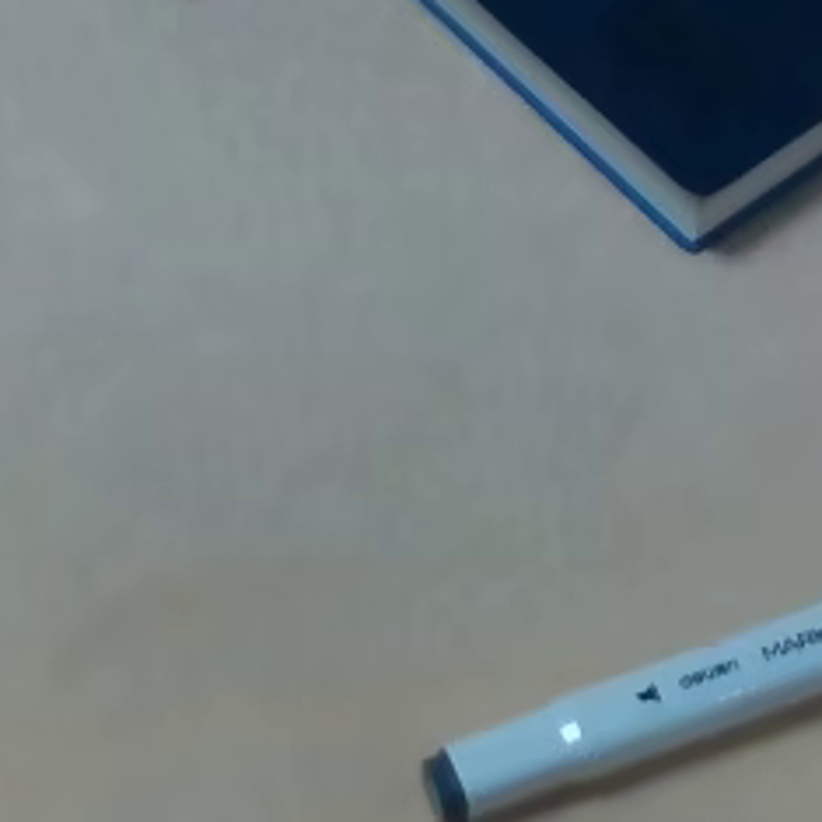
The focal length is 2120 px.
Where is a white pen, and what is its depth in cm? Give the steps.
Location: (708, 694)
Endpoints: (770, 625), (799, 704)
Size in pixels = √((799 - 770)² + (704 - 625)²) = 84 px
True size ≈ 1.6 cm
Depth = focal length · true size / size in pixels = 2120 · 1.6 / 84 = 40.4 cm
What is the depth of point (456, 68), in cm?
48.3
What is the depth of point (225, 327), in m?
0.448
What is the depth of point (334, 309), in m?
0.451
